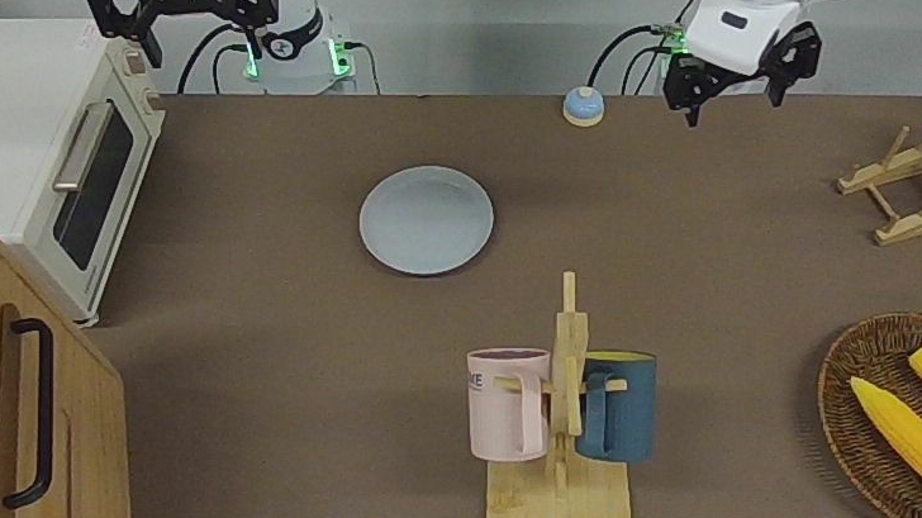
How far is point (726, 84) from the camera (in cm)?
75.8
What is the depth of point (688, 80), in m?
0.747
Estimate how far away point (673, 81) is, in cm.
76.3
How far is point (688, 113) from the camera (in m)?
0.809
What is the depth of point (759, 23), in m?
0.633
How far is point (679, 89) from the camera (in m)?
0.757
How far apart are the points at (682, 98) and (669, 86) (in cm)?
2.1
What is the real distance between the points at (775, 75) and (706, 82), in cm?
6.7
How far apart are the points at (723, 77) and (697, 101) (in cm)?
3.9
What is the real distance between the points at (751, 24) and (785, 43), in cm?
8.2
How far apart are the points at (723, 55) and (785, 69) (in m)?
0.188
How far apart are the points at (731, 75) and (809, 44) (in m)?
0.079
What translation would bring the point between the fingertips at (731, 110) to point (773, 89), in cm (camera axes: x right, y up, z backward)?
4.1, 2.1, 1.4
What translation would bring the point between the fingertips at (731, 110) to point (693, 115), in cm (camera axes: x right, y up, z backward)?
-4.7, -1.0, 2.8
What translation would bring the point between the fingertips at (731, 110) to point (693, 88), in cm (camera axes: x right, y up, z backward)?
-5.0, 1.7, 4.1
